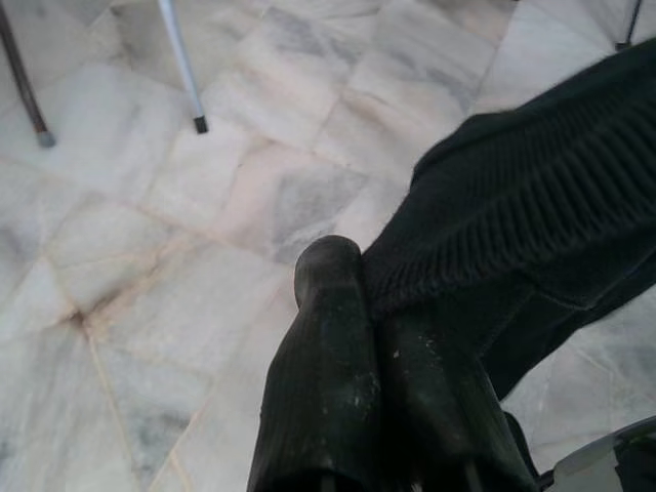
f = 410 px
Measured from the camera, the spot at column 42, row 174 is 74.9 centimetres away.
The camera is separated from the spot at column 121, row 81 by 83.6 centimetres.
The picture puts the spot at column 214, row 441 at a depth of 62.2 centimetres.
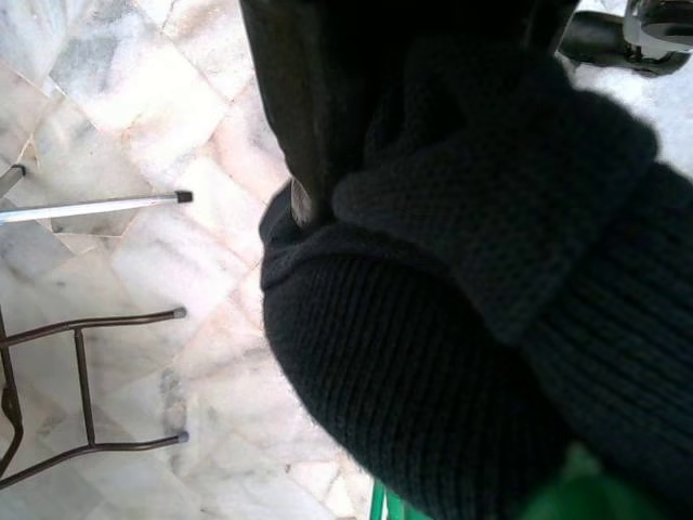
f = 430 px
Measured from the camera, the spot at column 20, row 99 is 93.2 centimetres away.
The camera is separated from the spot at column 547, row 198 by 6.1 centimetres.
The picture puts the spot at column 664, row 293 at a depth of 5.5 centimetres.
